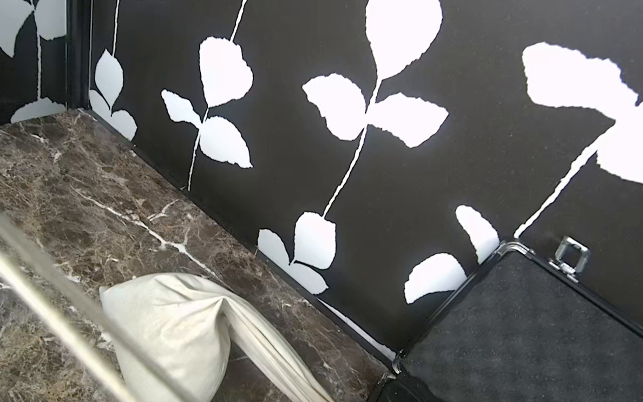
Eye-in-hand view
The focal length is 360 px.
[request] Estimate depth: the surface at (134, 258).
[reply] 45.3 cm
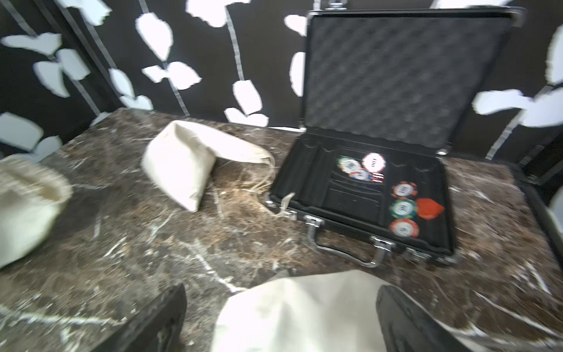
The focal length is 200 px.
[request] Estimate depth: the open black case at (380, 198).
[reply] 36.2 cm
